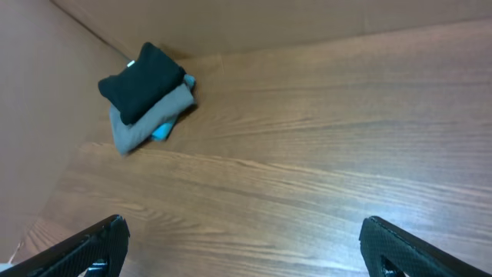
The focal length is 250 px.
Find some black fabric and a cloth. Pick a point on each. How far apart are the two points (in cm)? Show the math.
Black fabric: pixel (134, 89), depth ≈ 73.5 cm
Cloth: pixel (131, 135), depth ≈ 73.8 cm
Gap across the image ≈ 13.4 cm
Depth gap = 73.8 - 73.5 = 0.3 cm
Straight-line distance = sqrt(gap across the image^2 + depth gap^2) = sqrt(13.4^2 + 0.3^2) = 13.4 cm
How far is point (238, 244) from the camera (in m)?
0.50
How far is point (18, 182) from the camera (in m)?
0.80
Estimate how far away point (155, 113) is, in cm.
71.9
